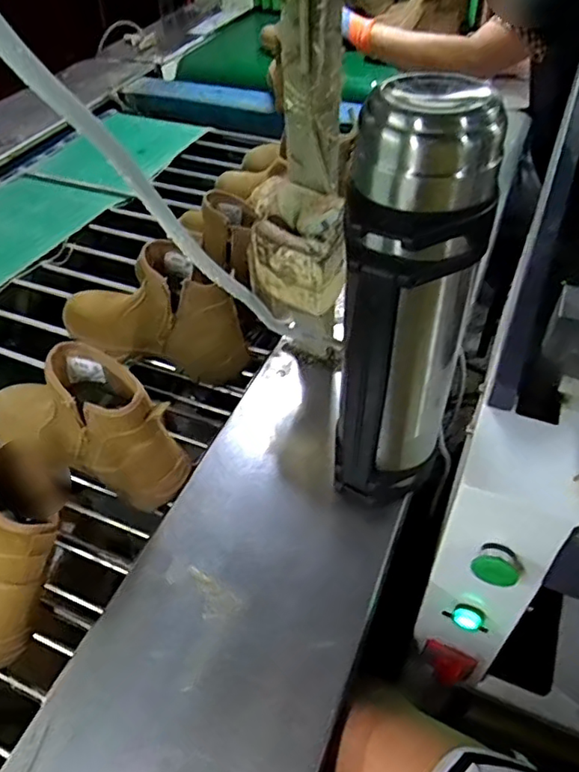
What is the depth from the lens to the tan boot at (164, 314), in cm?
79.2
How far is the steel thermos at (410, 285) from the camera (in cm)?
50.7
